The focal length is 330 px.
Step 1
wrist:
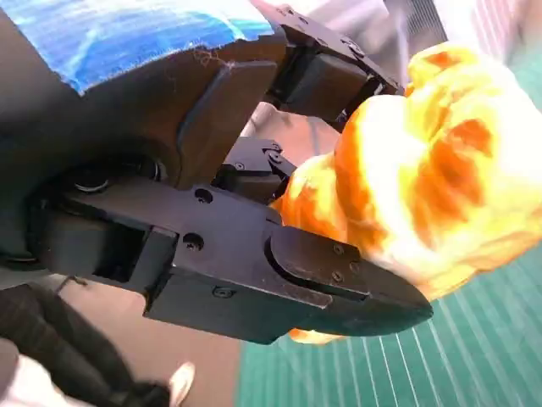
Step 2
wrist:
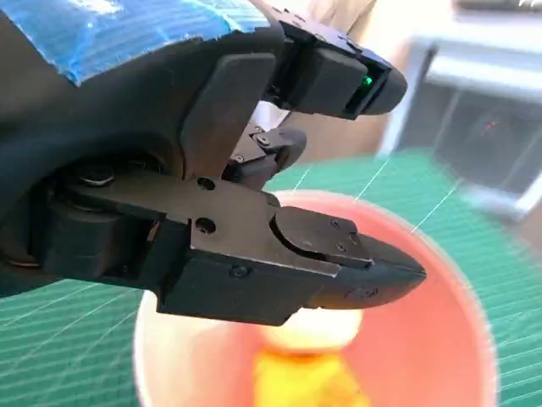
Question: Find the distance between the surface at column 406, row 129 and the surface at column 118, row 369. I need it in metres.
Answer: 1.138

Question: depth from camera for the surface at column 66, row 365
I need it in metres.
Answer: 0.258

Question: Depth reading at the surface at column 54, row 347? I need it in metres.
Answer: 0.268

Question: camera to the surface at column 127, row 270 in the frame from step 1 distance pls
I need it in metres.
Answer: 0.068

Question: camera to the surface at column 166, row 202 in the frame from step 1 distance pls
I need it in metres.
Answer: 0.065

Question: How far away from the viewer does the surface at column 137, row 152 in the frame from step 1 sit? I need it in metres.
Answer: 0.063

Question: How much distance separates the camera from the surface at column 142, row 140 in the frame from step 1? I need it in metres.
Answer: 0.062

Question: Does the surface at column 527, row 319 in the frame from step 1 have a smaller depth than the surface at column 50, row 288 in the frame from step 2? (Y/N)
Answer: Y

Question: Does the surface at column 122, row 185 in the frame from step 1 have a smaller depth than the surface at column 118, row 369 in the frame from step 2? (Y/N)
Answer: Y

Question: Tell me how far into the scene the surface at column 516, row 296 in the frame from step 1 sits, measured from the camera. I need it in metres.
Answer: 0.155

